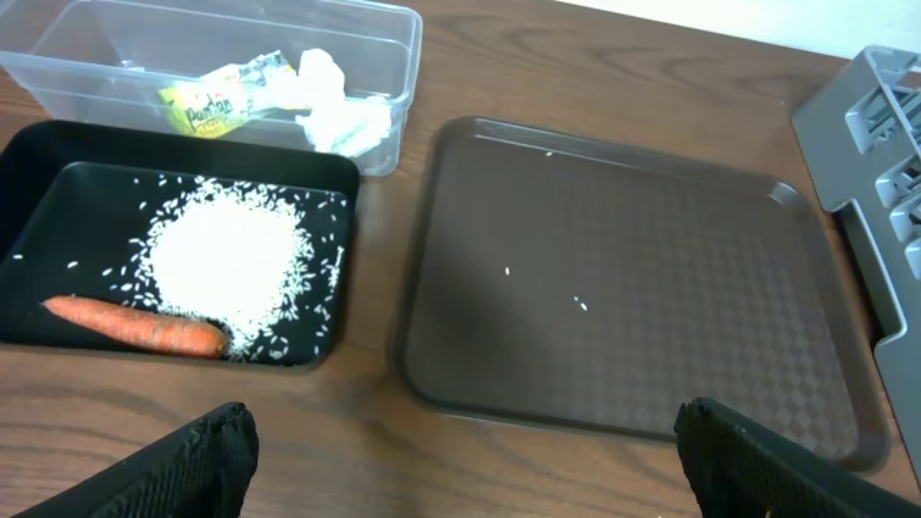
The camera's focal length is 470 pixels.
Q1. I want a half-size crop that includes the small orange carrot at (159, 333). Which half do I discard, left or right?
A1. Right.

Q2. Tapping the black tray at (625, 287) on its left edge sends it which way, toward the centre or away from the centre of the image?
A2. Away from the centre.

